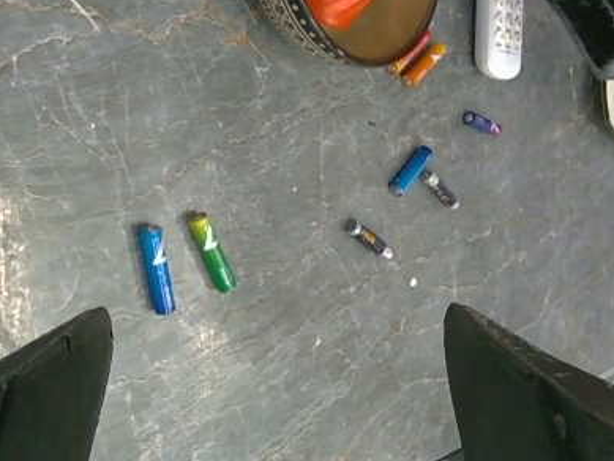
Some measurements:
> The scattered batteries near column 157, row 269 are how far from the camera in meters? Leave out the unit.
0.287
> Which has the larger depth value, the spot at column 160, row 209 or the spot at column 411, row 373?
spot at column 411, row 373
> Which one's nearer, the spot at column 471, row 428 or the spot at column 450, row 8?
spot at column 471, row 428
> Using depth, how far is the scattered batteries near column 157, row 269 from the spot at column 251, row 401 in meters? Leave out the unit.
0.108
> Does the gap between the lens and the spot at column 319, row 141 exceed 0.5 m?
Nope
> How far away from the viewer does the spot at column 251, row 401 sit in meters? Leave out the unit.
0.349
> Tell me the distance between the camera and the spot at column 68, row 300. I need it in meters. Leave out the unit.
0.268
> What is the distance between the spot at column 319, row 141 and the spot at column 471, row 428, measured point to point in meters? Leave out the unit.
0.257
